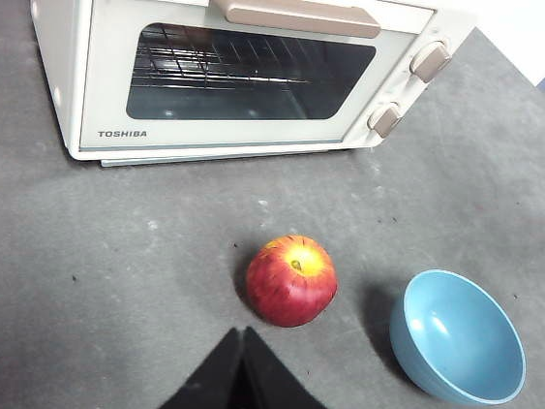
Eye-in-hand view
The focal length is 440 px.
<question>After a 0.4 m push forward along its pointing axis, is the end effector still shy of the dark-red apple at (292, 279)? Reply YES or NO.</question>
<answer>NO.</answer>
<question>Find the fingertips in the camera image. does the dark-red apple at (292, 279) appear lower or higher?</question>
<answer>Higher.</answer>
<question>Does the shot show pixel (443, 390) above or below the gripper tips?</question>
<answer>Below.</answer>
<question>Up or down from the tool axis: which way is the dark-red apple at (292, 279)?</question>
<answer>Down.</answer>
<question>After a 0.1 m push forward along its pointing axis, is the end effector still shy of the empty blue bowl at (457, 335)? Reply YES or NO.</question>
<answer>YES.</answer>
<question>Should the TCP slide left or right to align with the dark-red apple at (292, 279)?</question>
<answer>Right.</answer>
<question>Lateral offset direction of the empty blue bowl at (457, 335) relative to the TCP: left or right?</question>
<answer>Right.</answer>
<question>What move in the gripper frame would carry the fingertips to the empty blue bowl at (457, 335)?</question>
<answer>0.206 m right, 0.171 m down and 0.260 m forward.</answer>
